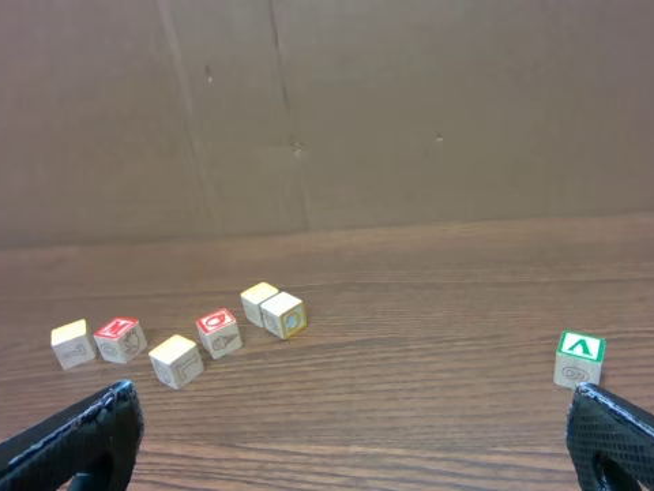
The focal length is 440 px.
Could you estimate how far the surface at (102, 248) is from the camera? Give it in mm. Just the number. 714
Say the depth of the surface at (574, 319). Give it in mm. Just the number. 386
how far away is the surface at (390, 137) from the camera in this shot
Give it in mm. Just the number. 582
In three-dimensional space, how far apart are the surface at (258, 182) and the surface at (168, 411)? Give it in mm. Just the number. 360
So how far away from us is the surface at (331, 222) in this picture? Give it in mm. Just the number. 651
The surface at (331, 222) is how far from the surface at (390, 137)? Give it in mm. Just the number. 151
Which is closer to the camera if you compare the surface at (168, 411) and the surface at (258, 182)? surface at (168, 411)
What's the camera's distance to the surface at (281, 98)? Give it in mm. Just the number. 587
